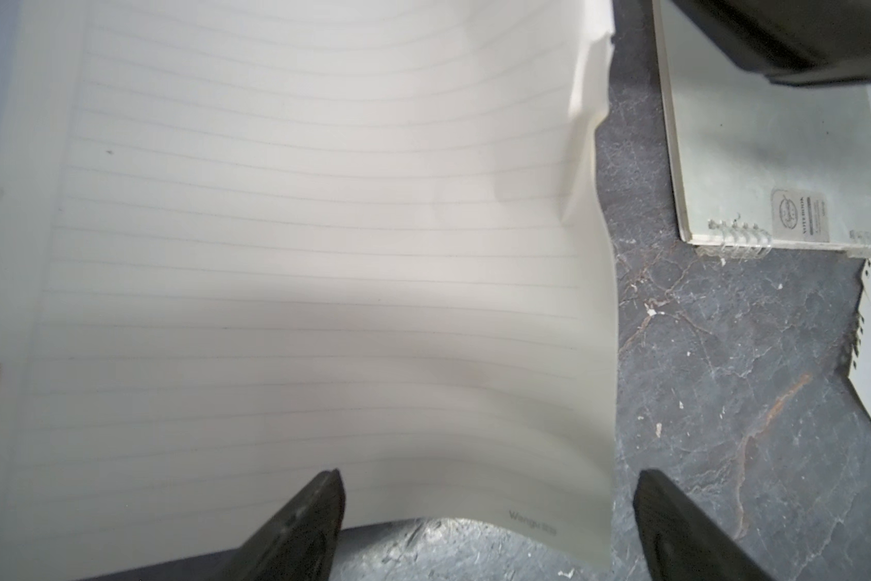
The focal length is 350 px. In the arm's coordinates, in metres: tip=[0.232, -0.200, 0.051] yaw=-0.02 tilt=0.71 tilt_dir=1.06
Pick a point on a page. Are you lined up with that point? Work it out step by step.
Page: at (301, 273)
Where the gripper would land if lowered vertically: (444, 456)
Gap right in the image ≈ -0.052 m
Gap up in the image ≈ 0.063 m
Image right, in the arm's axes = (cos(yaw), sin(yaw)) = (cos(-0.02), sin(-0.02)) = (1.000, -0.020)
Image up, in the arm's axes = (-sin(yaw), cos(yaw)) = (0.020, 1.000)
Move = gap right * image right + gap up * image up = -0.052 * (1.000, -0.020) + 0.063 * (0.020, 1.000) = (-0.051, 0.064) m
Goal = tip + move = (0.232, -0.200) + (-0.051, 0.064) = (0.181, -0.136) m
Length of the move = sqrt((-0.051)^2 + 0.064^2) = 0.082 m
Lined up (within 0.02 m)? 0.082 >= 0.02, so no
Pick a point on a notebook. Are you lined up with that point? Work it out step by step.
Notebook: at (774, 161)
Where the gripper would land if lowered vertically: (444, 456)
Gap right in the image ≈ 0.211 m
Gap up in the image ≈ 0.148 m
Image right, in the arm's axes = (cos(yaw), sin(yaw)) = (cos(-0.02), sin(-0.02)) = (1.000, -0.020)
Image up, in the arm's axes = (-sin(yaw), cos(yaw)) = (0.020, 1.000)
Move = gap right * image right + gap up * image up = 0.211 * (1.000, -0.020) + 0.148 * (0.020, 1.000) = (0.214, 0.144) m
Goal = tip + move = (0.232, -0.200) + (0.214, 0.144) = (0.446, -0.056) m
Length of the move = sqrt(0.214^2 + 0.144^2) = 0.258 m
Lined up (within 0.02 m)? 0.258 >= 0.02, so no
